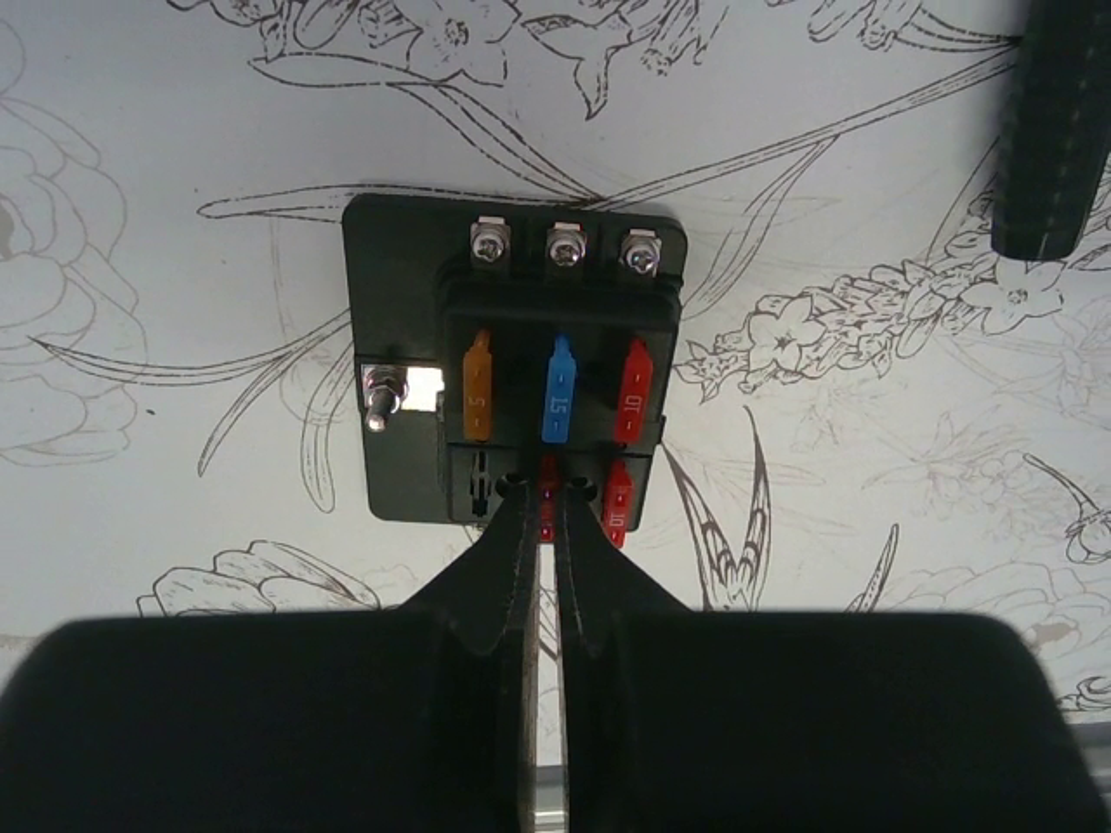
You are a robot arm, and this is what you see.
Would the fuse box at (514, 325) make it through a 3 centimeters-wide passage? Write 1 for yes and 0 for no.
0
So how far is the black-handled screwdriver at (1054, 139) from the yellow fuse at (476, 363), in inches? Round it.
roughly 4 inches
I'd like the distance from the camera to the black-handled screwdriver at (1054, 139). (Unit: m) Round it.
roughly 0.12 meters
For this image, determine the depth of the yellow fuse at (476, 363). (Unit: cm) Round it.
roughly 13 centimeters
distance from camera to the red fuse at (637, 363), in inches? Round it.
roughly 5 inches
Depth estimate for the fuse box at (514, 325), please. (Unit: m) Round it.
roughly 0.13 meters
